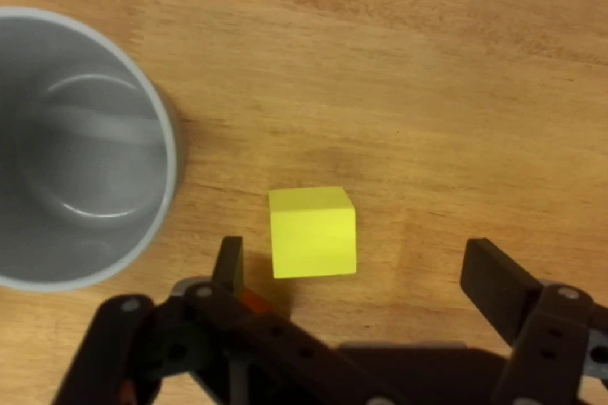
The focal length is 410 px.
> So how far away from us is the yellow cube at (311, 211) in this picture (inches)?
About 6.3 in.
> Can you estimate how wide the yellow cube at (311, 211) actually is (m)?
About 0.033 m.
